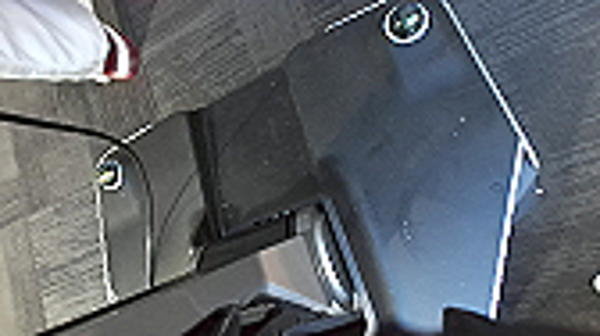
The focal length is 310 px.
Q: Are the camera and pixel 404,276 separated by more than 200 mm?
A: yep
